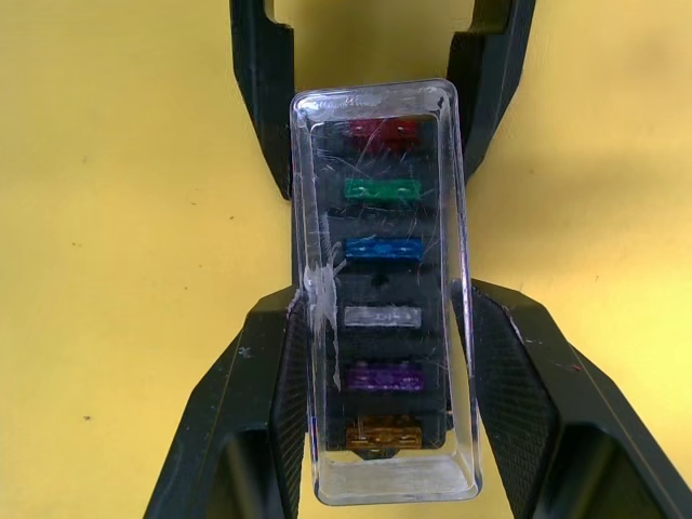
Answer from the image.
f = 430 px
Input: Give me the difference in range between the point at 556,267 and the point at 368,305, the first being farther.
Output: Depth difference is 3.3 cm.
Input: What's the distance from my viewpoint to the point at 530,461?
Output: It's 6.4 cm away.
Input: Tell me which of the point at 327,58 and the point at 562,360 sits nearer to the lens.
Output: The point at 562,360, it seems.
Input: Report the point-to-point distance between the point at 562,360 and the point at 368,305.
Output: 4.4 cm
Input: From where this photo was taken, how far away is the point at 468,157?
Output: Its depth is about 11.6 cm.
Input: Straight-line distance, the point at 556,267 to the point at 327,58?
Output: roughly 9.8 cm
